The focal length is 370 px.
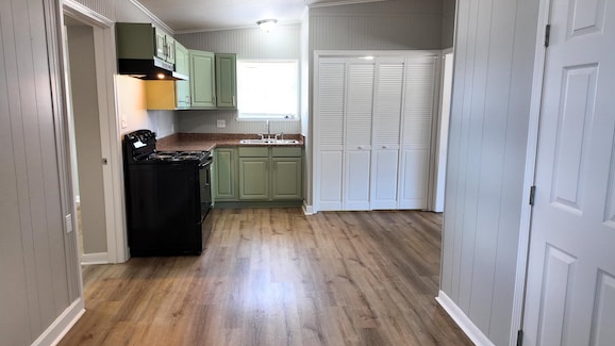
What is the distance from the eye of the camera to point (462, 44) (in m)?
2.50

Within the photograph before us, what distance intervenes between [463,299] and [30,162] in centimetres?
282

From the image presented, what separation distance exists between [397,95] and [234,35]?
2636 millimetres

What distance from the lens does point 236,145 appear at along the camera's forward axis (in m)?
5.25

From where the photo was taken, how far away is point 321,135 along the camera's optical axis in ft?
16.4

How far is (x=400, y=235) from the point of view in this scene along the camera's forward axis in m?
4.32

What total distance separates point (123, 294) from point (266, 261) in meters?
1.26

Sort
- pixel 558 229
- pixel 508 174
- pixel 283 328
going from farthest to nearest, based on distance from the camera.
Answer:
1. pixel 283 328
2. pixel 508 174
3. pixel 558 229

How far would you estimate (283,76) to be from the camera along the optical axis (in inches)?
229

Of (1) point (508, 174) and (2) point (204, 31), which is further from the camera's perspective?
(2) point (204, 31)

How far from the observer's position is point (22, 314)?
1.95 metres

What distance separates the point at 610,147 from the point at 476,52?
1097 mm

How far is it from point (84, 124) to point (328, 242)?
8.77ft

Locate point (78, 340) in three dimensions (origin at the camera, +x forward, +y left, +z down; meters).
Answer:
(2.28, 1.45, 1.05)

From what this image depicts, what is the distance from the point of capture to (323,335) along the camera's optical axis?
239 cm

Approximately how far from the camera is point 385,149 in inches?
202

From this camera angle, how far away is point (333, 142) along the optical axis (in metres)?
5.04

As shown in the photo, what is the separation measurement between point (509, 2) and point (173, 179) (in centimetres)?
297

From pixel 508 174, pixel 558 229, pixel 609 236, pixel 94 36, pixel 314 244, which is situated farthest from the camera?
pixel 314 244

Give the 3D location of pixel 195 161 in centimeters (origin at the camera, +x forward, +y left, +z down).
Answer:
(350, 109, -11)

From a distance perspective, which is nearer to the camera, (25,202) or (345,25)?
(25,202)

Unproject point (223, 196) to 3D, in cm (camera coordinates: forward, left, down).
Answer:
(532, 122, 34)
